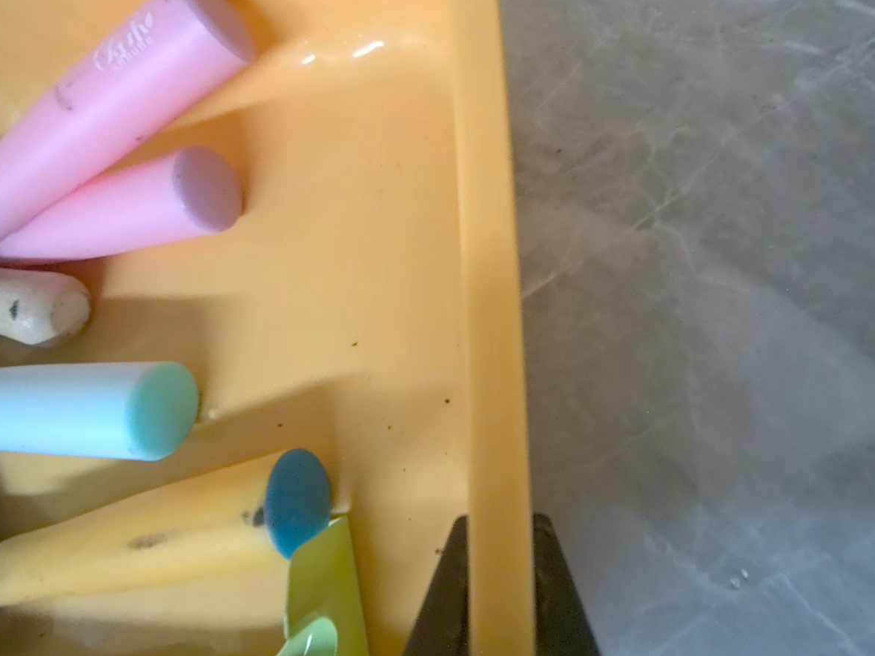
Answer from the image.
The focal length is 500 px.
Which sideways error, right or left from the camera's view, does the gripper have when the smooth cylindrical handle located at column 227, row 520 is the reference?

right

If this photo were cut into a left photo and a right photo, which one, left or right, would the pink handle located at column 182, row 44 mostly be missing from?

right

